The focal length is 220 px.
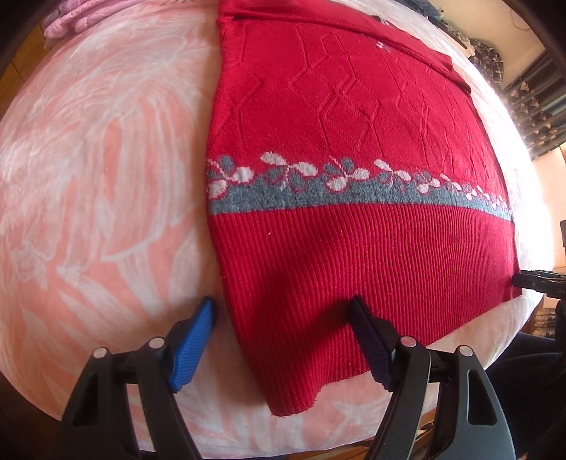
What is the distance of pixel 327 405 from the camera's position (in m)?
0.104

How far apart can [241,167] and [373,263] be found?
96mm

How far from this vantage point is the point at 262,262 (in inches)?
4.34

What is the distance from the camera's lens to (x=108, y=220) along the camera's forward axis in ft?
0.327

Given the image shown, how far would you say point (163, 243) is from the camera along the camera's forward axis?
0.105 m

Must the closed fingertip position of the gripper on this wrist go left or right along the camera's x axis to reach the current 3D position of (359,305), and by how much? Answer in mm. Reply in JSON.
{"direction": "right", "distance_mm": 39}

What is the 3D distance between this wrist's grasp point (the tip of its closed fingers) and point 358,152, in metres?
0.109

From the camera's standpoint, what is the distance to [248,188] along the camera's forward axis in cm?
11.6

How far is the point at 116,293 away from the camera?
3.71 inches

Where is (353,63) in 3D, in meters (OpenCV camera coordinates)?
(0.074, -0.183, 0.159)

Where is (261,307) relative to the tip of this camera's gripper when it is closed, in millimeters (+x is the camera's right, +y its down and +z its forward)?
(-10, -1, -25)

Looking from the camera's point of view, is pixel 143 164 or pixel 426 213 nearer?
pixel 143 164

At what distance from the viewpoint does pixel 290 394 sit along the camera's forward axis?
89 millimetres

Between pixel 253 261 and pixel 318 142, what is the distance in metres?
0.086

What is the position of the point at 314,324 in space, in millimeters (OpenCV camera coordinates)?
(17, 43, 106)

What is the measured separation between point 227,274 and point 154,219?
0.172ft

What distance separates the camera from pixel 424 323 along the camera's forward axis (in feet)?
0.405

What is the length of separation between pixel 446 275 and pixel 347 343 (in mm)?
99

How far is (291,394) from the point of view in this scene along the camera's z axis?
0.293 feet

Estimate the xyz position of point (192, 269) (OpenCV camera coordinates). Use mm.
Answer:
(-47, 15, 106)

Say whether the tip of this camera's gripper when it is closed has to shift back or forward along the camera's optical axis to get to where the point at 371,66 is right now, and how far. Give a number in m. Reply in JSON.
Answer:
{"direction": "forward", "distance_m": 0.034}

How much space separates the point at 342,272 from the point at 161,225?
10.4cm

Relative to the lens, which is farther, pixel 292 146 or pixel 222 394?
pixel 292 146

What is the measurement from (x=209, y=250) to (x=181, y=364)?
61mm
